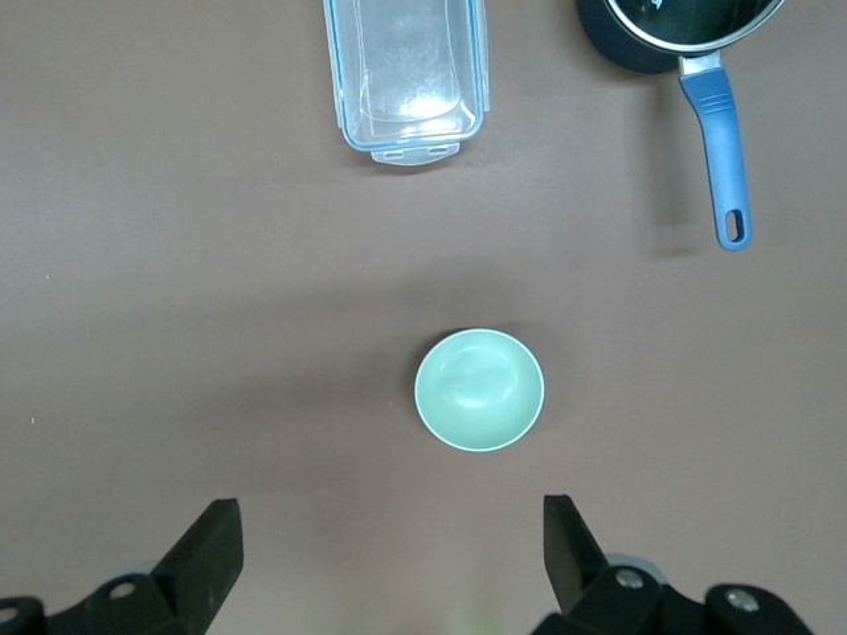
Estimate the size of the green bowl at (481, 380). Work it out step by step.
Real span ≈ 13.7 cm
Edges: (435, 434), (523, 346)
Span in pixels = √((523 - 435)² + (434 - 346)²) = 124 px
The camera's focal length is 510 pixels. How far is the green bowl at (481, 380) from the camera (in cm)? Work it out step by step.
Depth = focal length · real span / span in pixels = 510 · 13.7 / 124 = 56.3 cm
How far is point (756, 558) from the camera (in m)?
0.623
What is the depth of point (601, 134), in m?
0.536
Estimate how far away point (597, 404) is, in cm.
59.3
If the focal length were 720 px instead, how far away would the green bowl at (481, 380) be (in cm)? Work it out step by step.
Depth = focal length · real span / span in pixels = 720 · 13.7 / 124 = 79.5 cm
